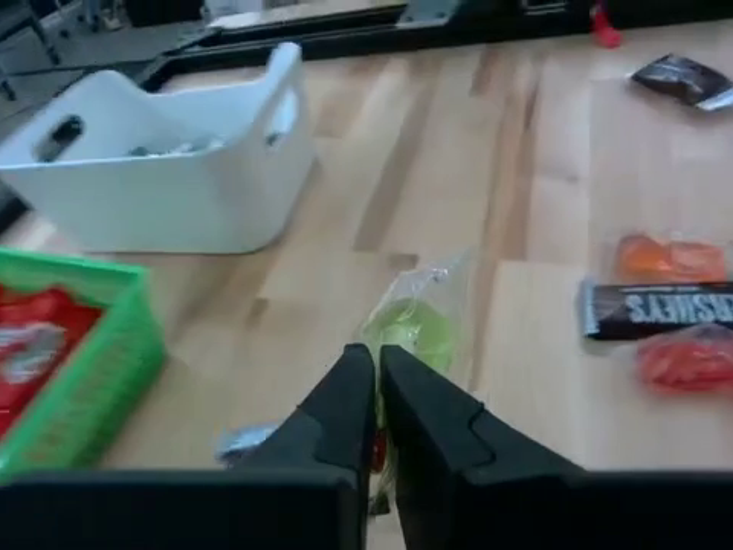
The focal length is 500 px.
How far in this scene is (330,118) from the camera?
423 mm

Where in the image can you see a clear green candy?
[413,324]

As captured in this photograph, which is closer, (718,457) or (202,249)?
(718,457)

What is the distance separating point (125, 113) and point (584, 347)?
1.264ft

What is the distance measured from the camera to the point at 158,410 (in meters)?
0.244

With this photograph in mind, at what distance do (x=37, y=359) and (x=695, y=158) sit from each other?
0.375m

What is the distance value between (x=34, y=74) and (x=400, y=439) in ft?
15.198

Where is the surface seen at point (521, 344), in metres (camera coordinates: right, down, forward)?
(0.071, 0.032, 0.234)

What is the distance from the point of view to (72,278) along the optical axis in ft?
0.835

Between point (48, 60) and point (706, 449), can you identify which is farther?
point (48, 60)

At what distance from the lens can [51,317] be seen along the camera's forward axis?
0.243m

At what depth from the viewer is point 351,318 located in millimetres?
264

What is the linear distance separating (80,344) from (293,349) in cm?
11.0

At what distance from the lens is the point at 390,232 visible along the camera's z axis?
306mm

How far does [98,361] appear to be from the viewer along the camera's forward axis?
0.700 ft

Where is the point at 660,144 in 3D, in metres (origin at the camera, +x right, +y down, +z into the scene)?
(0.180, -0.080, 0.316)

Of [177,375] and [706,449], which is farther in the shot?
[177,375]

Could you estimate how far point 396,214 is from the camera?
12.47 inches
